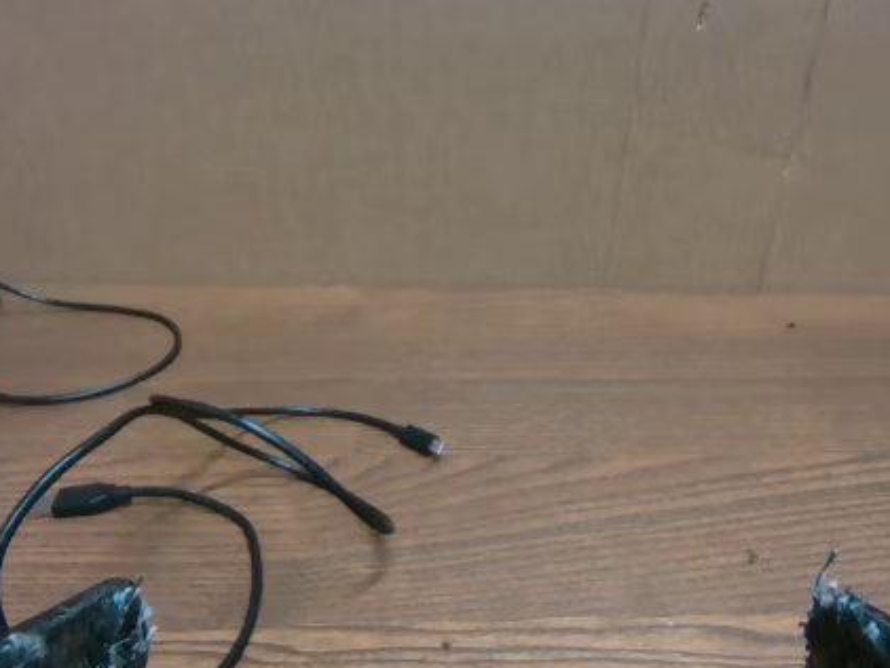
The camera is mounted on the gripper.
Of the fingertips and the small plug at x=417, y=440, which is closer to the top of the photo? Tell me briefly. The small plug at x=417, y=440 is nearer the top of the photo than the fingertips.
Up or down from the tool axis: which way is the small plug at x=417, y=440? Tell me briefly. Go down.
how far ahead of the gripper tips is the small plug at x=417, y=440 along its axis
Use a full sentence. The remaining forward travel before the fingers are even with the small plug at x=417, y=440 is 0.280 m.
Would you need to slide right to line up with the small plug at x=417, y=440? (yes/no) no
